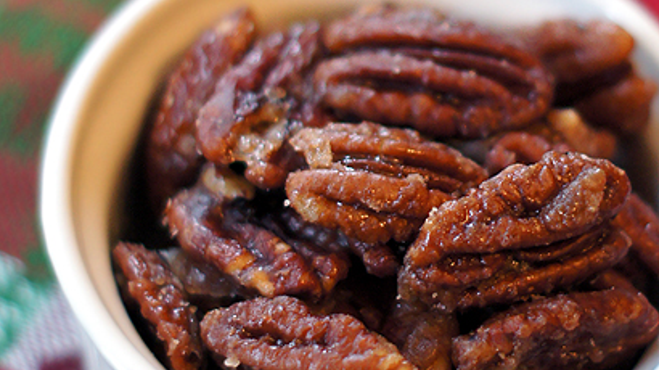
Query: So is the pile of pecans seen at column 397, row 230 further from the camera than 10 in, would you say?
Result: no
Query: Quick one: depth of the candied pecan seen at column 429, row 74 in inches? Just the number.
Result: 9.1
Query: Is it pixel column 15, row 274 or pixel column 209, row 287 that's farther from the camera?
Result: pixel column 15, row 274
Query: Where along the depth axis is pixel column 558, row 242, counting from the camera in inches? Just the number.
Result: 8.6
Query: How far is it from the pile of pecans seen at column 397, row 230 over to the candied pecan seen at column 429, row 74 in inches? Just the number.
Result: 1.0
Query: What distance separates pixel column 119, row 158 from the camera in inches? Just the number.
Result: 9.5
